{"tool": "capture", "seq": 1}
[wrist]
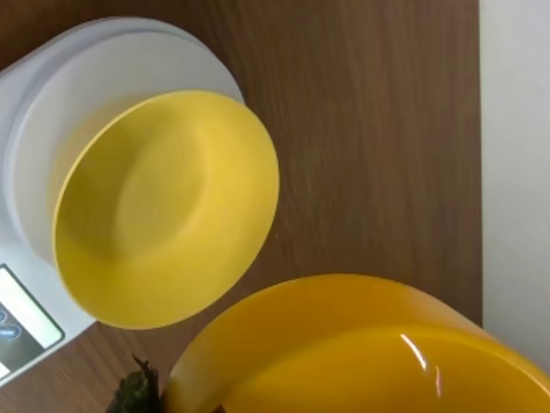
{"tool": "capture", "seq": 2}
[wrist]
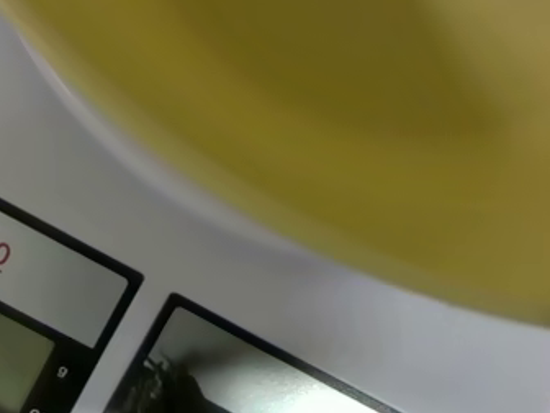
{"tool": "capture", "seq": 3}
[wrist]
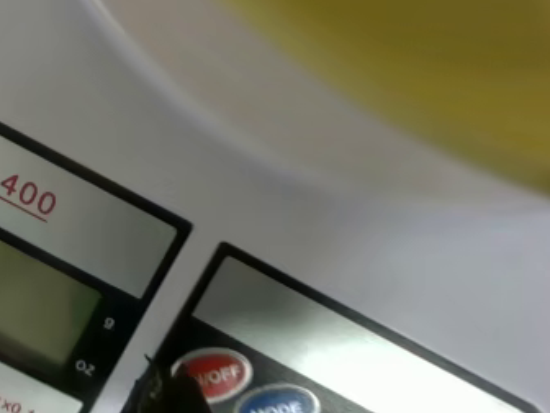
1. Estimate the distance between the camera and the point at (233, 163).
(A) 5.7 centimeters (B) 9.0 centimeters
B
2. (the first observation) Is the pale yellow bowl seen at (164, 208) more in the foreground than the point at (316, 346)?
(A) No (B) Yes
A
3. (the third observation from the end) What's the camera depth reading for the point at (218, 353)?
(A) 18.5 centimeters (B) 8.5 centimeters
B
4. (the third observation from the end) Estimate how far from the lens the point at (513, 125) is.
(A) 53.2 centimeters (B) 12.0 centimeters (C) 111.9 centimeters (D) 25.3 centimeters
A
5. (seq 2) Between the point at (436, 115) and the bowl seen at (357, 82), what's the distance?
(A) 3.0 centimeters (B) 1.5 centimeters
B
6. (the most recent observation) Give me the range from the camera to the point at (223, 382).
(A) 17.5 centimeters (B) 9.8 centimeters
B
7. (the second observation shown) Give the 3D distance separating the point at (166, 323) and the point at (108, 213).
2.2 centimeters
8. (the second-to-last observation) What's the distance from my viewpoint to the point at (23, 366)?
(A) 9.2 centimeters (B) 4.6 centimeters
A
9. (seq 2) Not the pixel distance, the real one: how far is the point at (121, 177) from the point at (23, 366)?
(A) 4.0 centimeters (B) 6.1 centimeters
A
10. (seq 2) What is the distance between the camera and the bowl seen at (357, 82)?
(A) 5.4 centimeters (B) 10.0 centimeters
B
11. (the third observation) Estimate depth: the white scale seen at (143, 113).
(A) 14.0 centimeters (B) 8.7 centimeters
B
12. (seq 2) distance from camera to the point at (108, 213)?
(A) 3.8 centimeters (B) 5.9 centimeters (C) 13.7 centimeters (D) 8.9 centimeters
D
